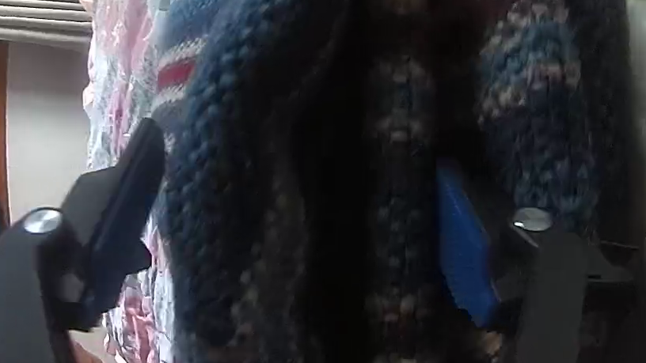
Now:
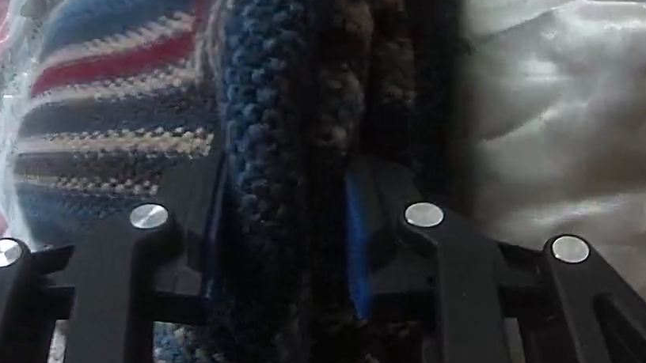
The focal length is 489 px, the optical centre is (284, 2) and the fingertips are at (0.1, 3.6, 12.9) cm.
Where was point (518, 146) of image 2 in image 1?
out of view
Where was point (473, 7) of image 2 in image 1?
out of view
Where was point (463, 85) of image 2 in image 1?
[643, 45]
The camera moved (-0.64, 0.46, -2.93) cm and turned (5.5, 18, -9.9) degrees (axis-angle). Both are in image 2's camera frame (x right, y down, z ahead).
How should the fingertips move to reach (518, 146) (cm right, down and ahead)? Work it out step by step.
In image 1: out of view, so can't triangulate
Depth ≈ 11.0 cm
Right of the camera ≈ 6.0 cm
Down from the camera ≈ 3.7 cm
From the fingertips = (right, down, depth) - fingertips = (6.0, 3.7, 11.0) - (0.1, 3.6, 12.9) = (5.9, 0.1, -1.9) cm
Is that point where the fingertips would close? no
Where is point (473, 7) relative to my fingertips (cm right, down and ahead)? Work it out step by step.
In image 1: out of view, so can't triangulate
Depth ≈ 13.2 cm
Right of the camera ≈ 5.4 cm
Down from the camera ≈ 0.2 cm
From the fingertips = (right, down, depth) - fingertips = (5.4, 0.2, 13.2) - (0.1, 3.6, 12.9) = (5.3, -3.4, 0.3) cm
Is that point where the fingertips would close? no
